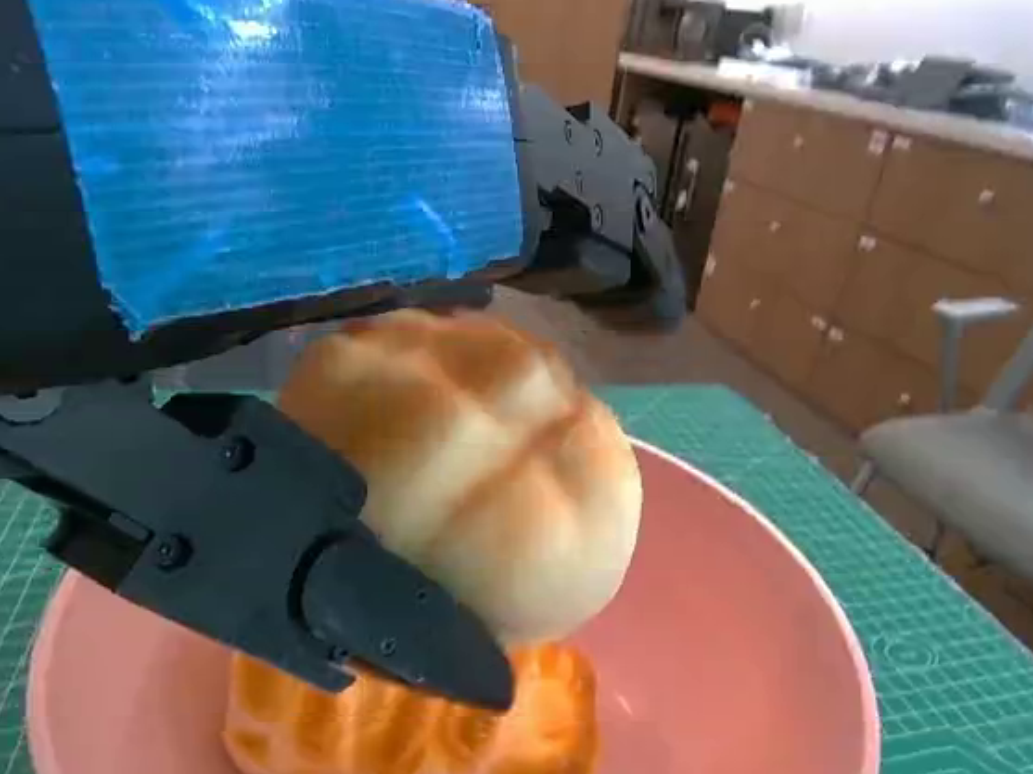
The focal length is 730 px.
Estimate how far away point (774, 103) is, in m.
2.35
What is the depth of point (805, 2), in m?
2.54
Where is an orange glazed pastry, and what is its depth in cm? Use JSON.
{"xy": [407, 745], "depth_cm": 19.1}
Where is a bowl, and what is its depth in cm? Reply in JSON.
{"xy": [750, 689], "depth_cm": 21.7}
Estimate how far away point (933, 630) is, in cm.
34.0
